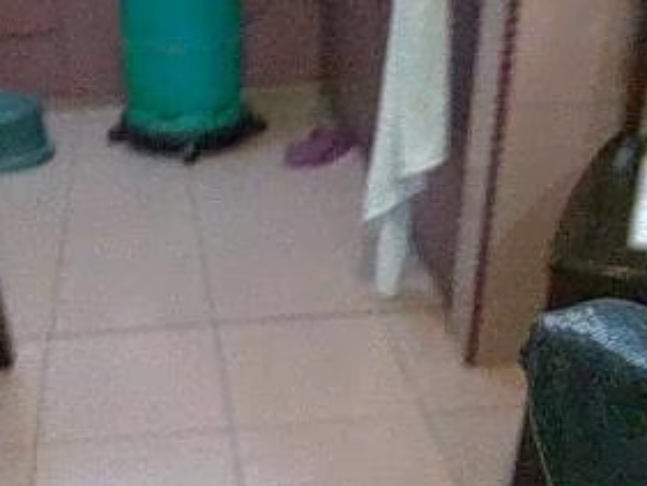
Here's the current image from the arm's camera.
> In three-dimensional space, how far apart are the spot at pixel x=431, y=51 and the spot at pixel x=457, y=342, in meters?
0.430 meters.
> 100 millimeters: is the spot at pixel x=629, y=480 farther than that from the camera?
No.
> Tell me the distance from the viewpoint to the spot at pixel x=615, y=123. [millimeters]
1292 millimeters.
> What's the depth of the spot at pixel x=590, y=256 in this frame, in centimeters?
89.4 centimeters.
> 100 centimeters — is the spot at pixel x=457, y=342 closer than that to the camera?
No.
